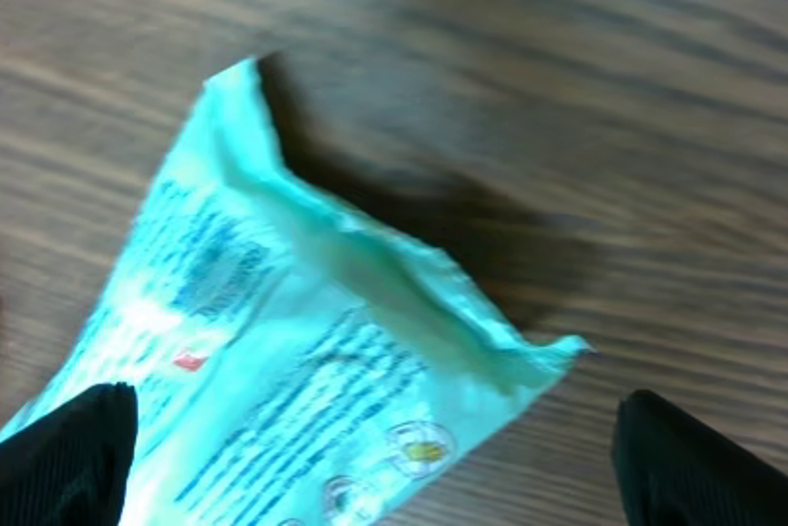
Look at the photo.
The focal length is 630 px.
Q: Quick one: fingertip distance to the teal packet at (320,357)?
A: 18 mm
